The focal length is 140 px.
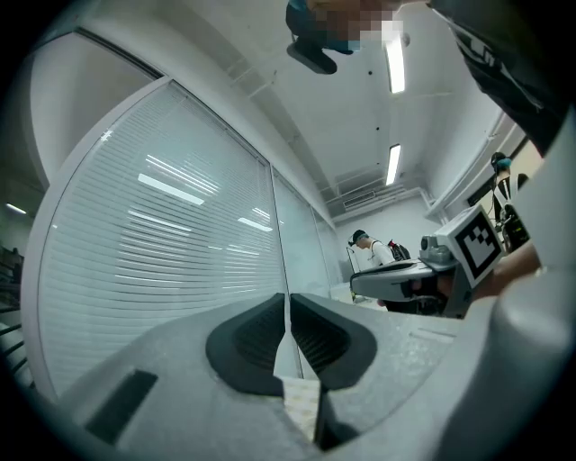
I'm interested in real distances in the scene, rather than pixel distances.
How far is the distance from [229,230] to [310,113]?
6.656ft

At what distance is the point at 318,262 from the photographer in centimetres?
161.7

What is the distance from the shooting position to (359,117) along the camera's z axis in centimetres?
166.6

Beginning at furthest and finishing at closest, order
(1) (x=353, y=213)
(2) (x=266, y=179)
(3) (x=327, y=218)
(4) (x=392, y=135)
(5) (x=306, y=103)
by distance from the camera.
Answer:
(1) (x=353, y=213)
(3) (x=327, y=218)
(4) (x=392, y=135)
(5) (x=306, y=103)
(2) (x=266, y=179)

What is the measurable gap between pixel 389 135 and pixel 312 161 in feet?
5.009

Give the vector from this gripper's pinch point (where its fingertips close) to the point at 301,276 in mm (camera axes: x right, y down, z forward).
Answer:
(96, 358, 1002)

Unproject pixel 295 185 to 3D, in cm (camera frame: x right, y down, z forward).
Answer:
(8.9, -56.2, 173.5)

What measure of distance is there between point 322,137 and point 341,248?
280.4 cm

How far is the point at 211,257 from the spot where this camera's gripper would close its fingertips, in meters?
0.506

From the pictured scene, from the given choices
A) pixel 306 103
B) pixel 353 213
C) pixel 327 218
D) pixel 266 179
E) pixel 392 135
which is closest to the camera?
pixel 266 179

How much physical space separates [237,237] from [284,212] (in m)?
0.661

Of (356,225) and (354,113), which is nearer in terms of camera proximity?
(354,113)

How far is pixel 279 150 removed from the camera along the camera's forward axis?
5.327ft

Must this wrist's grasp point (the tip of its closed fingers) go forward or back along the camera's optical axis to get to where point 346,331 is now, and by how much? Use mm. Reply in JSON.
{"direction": "back", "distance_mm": 51}

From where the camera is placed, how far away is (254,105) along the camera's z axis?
1.373 m

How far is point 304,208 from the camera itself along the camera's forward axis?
182.2 cm

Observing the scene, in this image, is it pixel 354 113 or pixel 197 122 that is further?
pixel 354 113

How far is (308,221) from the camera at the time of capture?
1.777m

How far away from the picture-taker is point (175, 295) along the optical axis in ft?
1.075

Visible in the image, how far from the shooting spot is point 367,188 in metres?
3.234

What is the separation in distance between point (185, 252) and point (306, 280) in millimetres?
1005

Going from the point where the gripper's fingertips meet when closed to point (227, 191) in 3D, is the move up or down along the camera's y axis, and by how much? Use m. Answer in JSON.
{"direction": "up", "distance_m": 0.257}

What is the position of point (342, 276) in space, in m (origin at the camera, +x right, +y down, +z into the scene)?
(1.145, 1.035, 2.698)

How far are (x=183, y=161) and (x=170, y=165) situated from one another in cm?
7.0

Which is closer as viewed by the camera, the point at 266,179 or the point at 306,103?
the point at 266,179

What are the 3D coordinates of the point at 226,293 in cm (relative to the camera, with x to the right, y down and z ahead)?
(-25.7, 27.0, 49.9)

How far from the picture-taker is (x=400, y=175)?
111.62 inches
